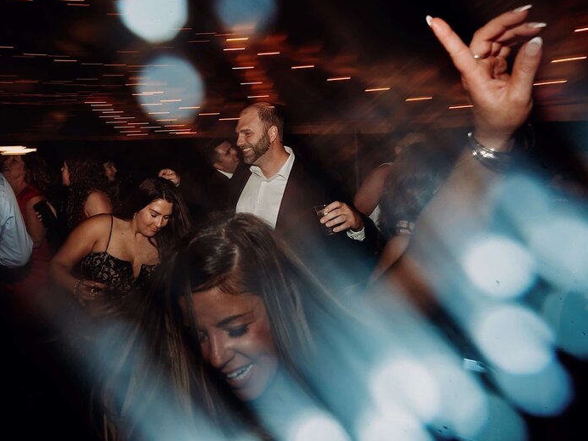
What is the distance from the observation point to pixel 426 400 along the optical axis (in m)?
1.19

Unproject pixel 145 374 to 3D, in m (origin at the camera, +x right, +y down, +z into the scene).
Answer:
(-0.45, 0.47, 1.36)

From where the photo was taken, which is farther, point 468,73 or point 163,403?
point 163,403

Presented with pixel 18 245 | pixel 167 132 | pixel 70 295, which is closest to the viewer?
pixel 18 245

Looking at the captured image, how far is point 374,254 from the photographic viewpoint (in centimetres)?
296

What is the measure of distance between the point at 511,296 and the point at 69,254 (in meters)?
2.73

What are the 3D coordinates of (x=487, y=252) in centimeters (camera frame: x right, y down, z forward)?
(50, 8, 115)

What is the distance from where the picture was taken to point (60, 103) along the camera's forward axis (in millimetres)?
9368

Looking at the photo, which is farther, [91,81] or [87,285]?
[91,81]

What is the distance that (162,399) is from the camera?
1359 mm

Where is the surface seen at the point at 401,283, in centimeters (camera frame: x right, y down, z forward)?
(30, 18, 124)

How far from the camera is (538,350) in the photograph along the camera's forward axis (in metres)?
1.22

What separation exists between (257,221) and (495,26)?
2.78 feet

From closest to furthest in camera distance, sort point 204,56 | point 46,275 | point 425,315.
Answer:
point 425,315 → point 46,275 → point 204,56

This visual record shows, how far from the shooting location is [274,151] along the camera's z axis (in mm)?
3251

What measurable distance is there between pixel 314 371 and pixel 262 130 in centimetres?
221

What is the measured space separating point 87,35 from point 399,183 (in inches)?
210

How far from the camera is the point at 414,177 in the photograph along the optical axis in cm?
243

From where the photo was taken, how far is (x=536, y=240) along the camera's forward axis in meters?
1.40

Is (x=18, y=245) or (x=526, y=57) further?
(x=18, y=245)

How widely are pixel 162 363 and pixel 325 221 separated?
1176mm

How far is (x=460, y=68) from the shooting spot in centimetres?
93

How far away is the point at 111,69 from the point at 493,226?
25.8 feet
